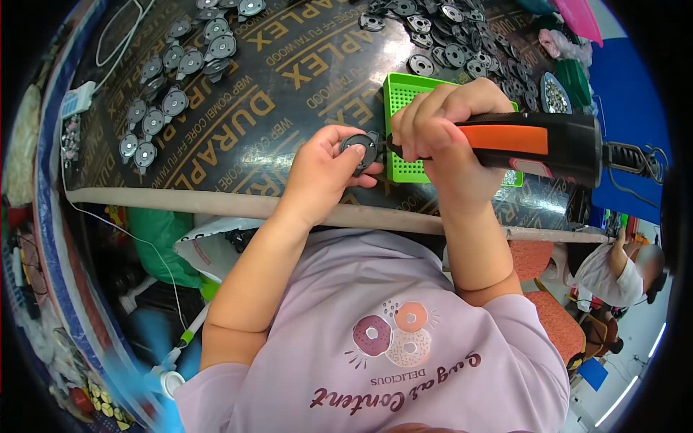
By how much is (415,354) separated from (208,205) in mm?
322

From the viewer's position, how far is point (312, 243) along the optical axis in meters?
0.393

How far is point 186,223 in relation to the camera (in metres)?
0.895

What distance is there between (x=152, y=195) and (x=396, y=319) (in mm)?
403

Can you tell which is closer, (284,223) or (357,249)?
(284,223)

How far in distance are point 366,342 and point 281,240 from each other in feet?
0.446

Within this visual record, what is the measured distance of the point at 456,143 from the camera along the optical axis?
93 millimetres

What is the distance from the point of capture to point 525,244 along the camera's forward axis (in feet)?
2.248

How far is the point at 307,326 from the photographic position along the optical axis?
219mm

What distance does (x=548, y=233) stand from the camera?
1.118 feet

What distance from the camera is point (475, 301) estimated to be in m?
0.265

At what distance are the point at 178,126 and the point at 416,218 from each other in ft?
1.293

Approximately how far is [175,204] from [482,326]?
429 mm

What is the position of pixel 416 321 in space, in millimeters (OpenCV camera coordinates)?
(82, 106, 207)

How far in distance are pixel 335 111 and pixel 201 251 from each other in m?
0.542

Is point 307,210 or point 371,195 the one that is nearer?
point 307,210

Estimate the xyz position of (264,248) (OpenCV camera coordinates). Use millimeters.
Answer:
(-83, 31, 233)

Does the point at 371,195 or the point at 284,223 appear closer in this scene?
the point at 284,223

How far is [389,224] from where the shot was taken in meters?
0.304

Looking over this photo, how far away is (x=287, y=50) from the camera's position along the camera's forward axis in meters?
0.248

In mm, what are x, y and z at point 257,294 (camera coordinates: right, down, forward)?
(-98, 89, 242)
